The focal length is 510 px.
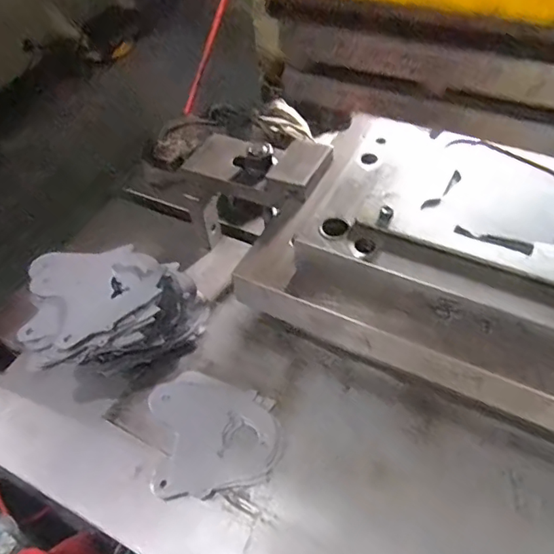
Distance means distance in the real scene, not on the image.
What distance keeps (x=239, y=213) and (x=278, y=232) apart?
0.781 feet

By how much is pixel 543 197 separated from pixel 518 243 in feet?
0.243

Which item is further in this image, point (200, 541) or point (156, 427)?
point (156, 427)

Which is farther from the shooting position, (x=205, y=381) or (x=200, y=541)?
(x=205, y=381)

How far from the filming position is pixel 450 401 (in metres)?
0.572

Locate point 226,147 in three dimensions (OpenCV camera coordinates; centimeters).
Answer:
(-6.7, -17.2, 67.6)

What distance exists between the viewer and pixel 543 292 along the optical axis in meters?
0.428

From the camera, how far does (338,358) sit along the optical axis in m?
0.616

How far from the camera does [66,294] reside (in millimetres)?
591

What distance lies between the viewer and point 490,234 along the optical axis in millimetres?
469

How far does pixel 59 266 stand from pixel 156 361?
166 millimetres

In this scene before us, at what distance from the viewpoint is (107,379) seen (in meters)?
0.628

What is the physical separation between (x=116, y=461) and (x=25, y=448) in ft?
0.381

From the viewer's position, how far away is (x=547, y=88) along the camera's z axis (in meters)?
0.281

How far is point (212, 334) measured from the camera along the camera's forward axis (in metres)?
0.656

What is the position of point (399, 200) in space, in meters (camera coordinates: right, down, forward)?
(0.120, -0.076, 0.503)

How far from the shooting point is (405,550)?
0.501 meters

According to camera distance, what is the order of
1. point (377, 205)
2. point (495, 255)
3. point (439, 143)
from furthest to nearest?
point (439, 143) > point (377, 205) > point (495, 255)

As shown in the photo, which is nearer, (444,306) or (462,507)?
(444,306)

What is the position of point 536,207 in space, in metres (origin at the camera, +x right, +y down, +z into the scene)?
(0.248, -0.066, 0.488)

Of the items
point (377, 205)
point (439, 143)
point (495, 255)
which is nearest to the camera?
point (495, 255)

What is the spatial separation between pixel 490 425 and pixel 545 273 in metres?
0.195

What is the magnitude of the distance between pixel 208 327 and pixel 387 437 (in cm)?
25.8
